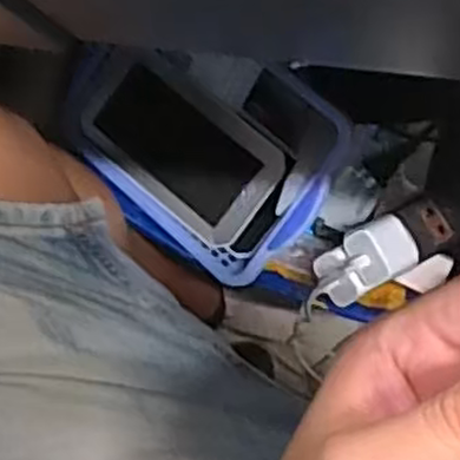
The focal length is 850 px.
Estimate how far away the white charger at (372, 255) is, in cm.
64.8
